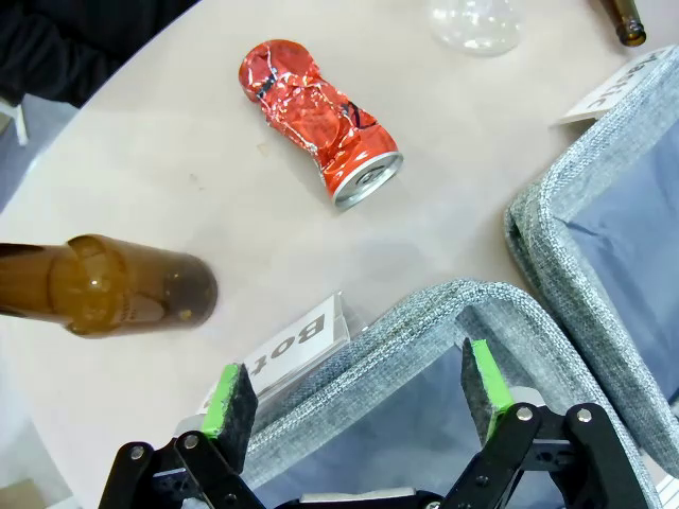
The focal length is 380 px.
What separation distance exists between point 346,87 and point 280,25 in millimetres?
90

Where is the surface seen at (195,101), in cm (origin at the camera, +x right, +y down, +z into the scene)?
(-12.0, -13.1, 28.3)

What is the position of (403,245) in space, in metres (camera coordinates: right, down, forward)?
(0.041, -0.010, 0.247)

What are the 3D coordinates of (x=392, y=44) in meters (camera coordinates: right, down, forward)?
(0.039, -0.166, 0.262)

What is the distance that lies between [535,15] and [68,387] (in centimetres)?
52.9

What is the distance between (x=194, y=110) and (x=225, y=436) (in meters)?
0.26

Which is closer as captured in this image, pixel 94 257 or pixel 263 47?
pixel 94 257

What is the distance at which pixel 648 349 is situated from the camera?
0.672 ft

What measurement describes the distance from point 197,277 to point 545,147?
255 millimetres

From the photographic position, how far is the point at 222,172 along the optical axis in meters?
0.27

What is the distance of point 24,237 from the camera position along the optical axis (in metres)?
0.31

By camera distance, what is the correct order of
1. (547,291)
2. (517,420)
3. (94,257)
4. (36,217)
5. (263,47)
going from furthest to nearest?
(36,217) → (263,47) → (547,291) → (94,257) → (517,420)

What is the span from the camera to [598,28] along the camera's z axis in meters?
0.24

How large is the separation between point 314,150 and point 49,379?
331 millimetres

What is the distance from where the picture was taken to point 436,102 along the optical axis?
252mm

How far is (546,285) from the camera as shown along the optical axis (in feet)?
0.58

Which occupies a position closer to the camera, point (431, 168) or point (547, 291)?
point (547, 291)

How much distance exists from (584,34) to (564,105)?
0.09 m

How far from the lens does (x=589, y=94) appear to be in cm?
23.3

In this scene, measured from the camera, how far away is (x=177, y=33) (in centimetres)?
29.6

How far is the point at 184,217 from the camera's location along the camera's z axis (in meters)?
0.27

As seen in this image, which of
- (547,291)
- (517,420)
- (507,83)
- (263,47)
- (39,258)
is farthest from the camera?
(507,83)
